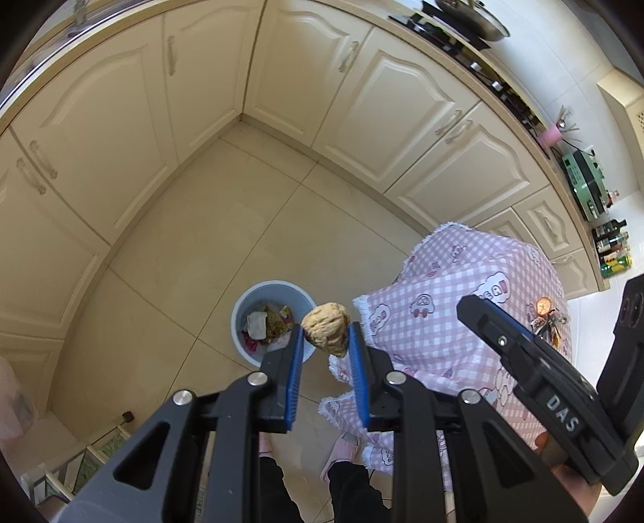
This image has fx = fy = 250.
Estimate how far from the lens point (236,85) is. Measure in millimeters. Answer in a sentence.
Measured from the camera, point (236,85) is 782 millimeters away.
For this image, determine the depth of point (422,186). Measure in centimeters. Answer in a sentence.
In camera coordinates, point (422,186) has a depth of 96.5 centimeters.
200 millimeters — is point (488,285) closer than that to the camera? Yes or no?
no
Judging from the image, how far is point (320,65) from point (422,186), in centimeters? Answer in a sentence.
Measured in 3D, the distance from point (320,65) to point (422,186) is 64.7 centimeters.
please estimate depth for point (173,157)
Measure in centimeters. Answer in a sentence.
The depth of point (173,157) is 75.4 centimeters.
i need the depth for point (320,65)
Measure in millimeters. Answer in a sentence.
The camera is separated from point (320,65) by 665 millimeters.
